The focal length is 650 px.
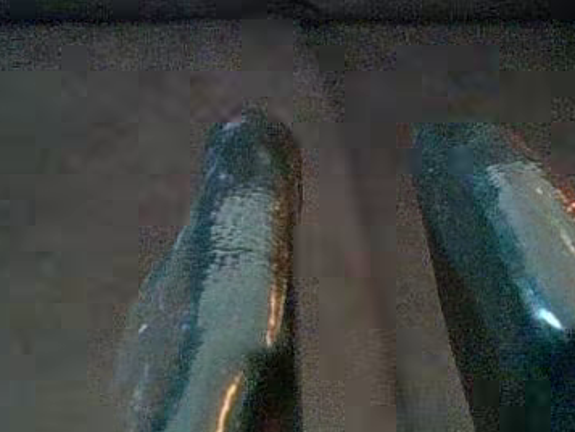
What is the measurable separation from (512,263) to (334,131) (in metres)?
0.411

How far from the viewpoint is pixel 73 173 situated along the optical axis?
0.393m

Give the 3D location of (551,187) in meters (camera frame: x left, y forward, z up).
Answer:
(-0.028, 0.069, 0.003)

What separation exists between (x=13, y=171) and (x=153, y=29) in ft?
0.578

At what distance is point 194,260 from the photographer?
0.207 feet

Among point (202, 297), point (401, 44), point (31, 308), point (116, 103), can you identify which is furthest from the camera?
point (401, 44)

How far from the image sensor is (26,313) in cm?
33.7

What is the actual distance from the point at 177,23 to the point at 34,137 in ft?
0.540

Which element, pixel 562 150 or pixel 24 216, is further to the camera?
pixel 562 150

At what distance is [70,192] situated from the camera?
1.256 feet

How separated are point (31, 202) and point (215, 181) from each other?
331 millimetres

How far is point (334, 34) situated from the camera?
536mm

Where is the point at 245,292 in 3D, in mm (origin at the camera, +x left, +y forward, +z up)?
(4, 59, -7)

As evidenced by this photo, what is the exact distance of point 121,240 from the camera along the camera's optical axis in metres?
0.368

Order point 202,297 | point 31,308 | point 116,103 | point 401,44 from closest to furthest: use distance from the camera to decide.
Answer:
point 202,297
point 31,308
point 116,103
point 401,44

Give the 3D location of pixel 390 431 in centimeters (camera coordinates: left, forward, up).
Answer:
(-5.4, 35.4, -11.1)

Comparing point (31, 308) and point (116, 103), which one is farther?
point (116, 103)

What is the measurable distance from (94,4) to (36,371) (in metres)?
0.288

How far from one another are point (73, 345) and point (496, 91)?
0.358 m

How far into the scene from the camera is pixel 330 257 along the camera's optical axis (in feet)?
1.294

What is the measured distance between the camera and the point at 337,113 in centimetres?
48.0

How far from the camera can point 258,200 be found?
6.9cm

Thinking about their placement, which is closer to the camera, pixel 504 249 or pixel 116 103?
pixel 504 249
